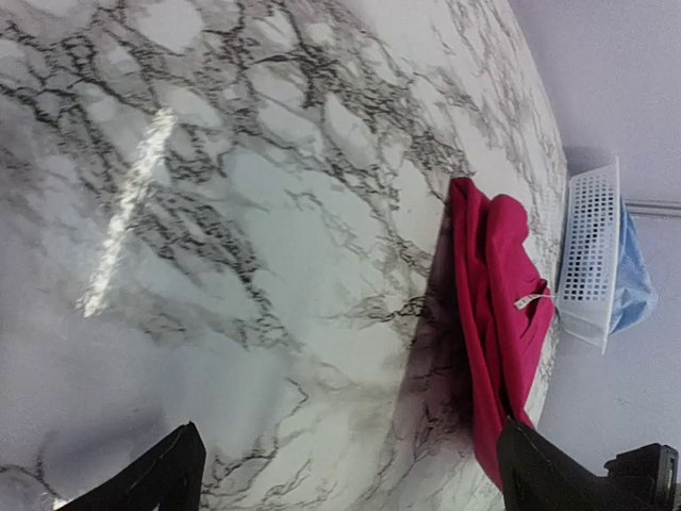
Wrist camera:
The range from the camera to the shirt @ x=496, y=308 is 19.6 centimetres.
Between the point at x=138, y=231 and the point at x=208, y=460, the one that comes first in depth is the point at x=138, y=231.
The z-distance from the camera to the point at x=155, y=455 is 7.2 centimetres.
The camera depth at the point at x=549, y=62 is 42.1 centimetres.
The Euclidean distance from the point at x=474, y=171 to the shirt @ x=496, y=308 measures 11.1 centimetres.
The point at x=549, y=62 and the point at x=208, y=460 are 60.0 centimetres apart.
The estimated depth of the point at x=465, y=214 from the camera is 21.8 centimetres.
The point at x=615, y=79 appears at a camera distance of 38.9 centimetres.
